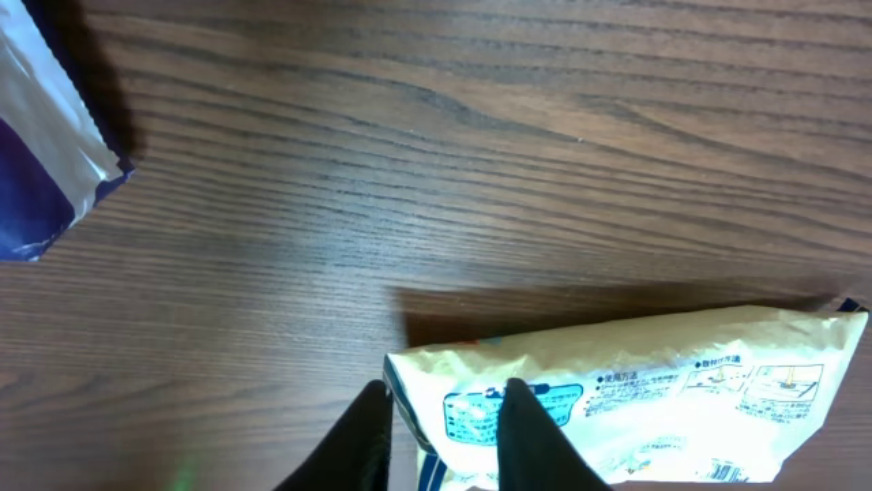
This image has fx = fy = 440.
how much to nudge the hand left or right for the packet at (61, 168)
Measure in centimeters. Use a full sentence.
Answer:
To line the gripper up with the packet at (61, 168), it needs to move 9.1 cm to the left.
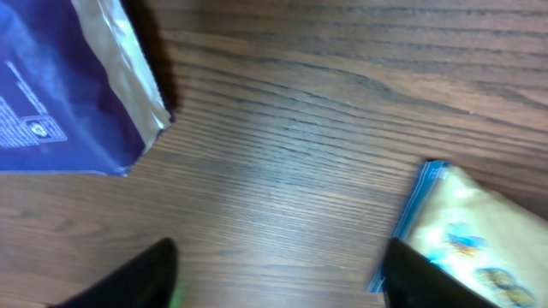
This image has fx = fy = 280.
how much to nudge the hand left or right for the packet at (86, 116)
Measure in centimeters. Use a full sentence.
Answer:
To line the gripper up with the packet at (86, 116), it needs to move 6.4 cm to the left.
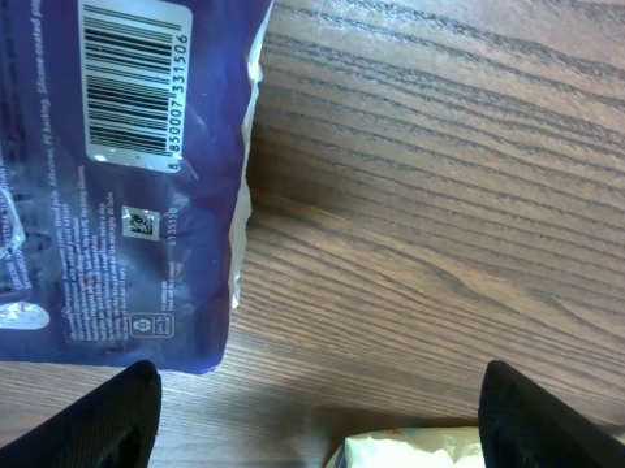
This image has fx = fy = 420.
how much to nudge the hand left or right for the barcode at (133, 31)
Measure in centimeters. Use a full sentence.
Answer:
To line the gripper up with the barcode at (133, 31), it needs to move 3.1 cm to the left.
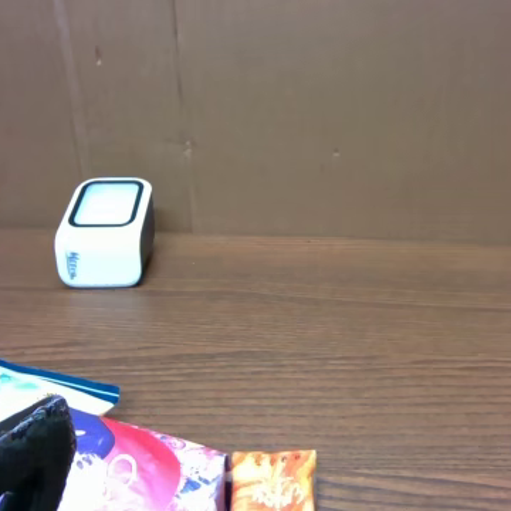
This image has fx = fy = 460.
how much to nudge the hand left or right for the packet at (273, 476)
Measure in centimeters. Use a full sentence.
Answer:
To line the gripper up with the packet at (273, 476), it needs to move 1.2 cm to the left.
